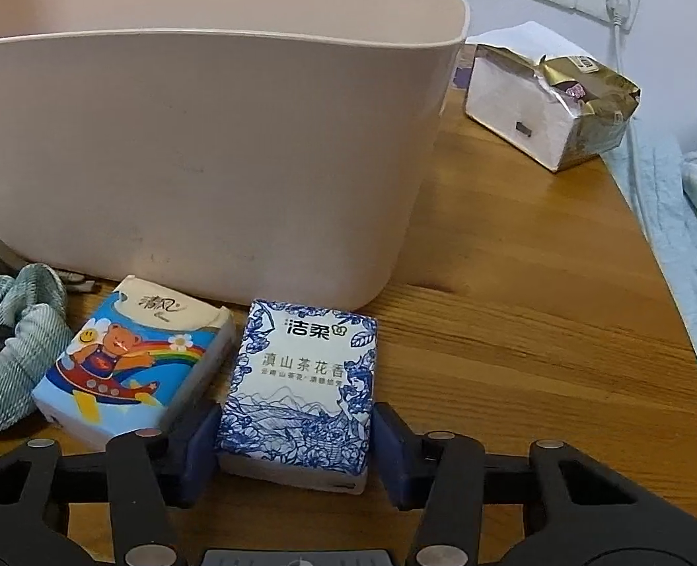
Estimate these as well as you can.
<question>How much distance separates the camera from pixel x=288, y=49? Reply in plain English.</question>
<answer>By my estimate, pixel x=288, y=49 is 113mm from the camera.</answer>
<question>How far off is pixel x=356, y=539 from whoever took this picture? Reply in plain English.</question>
<answer>The estimated depth of pixel x=356, y=539 from the camera is 142mm.</answer>
<question>between pixel x=119, y=505 and pixel x=557, y=186 which is further from camera
Reply in plain English.</question>
<answer>Checking pixel x=119, y=505 against pixel x=557, y=186, the farther from the camera turns out to be pixel x=557, y=186.</answer>
<question>Is pixel x=466, y=154 farther from the camera than pixel x=320, y=345, or is it the other way around? Reply in plain English.</question>
<answer>Between pixel x=466, y=154 and pixel x=320, y=345, the greater distance from the camera belongs to pixel x=466, y=154.</answer>
